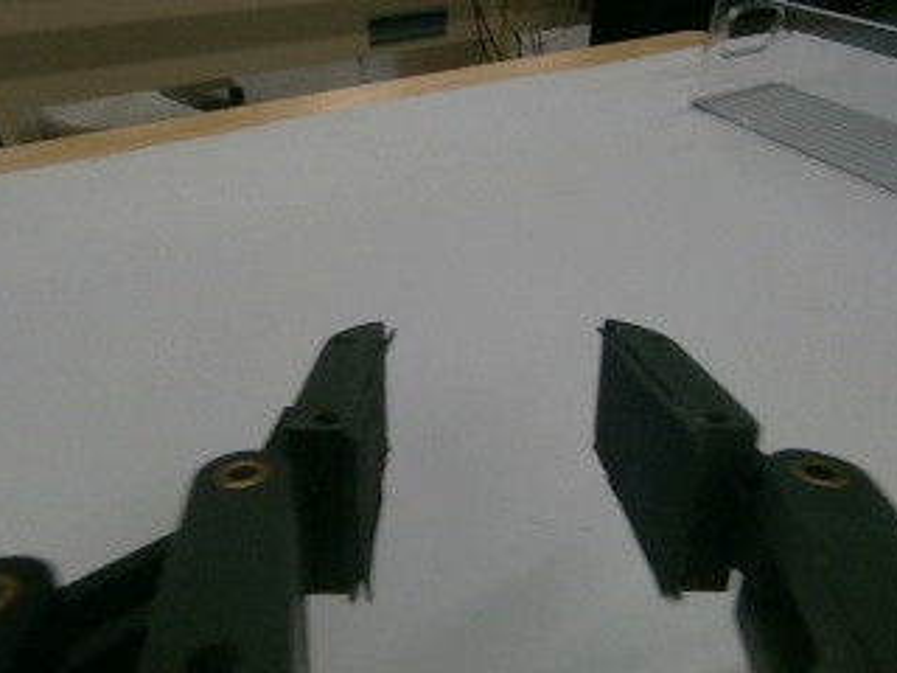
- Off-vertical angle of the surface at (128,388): 90 deg
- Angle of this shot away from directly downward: 49 deg
